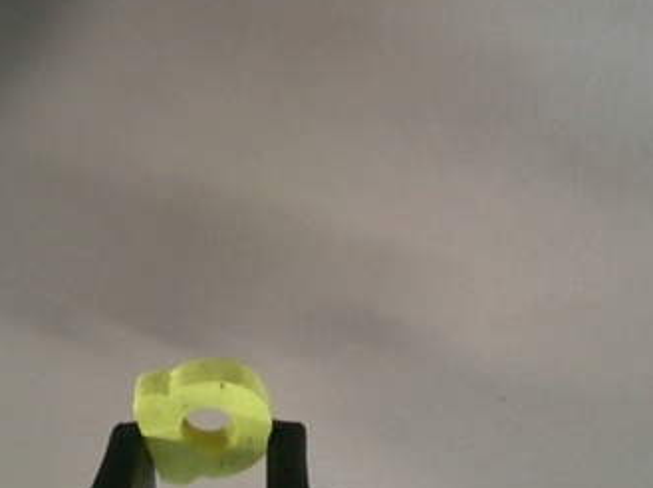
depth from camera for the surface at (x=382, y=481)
9.2 inches.
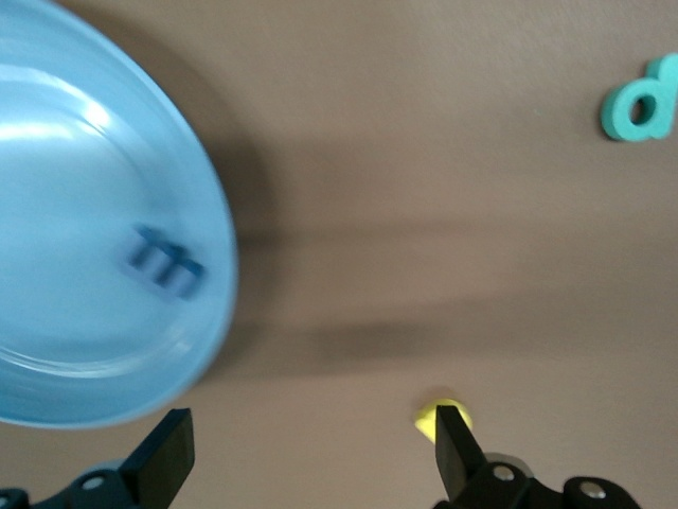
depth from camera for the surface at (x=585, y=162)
7.1 inches.
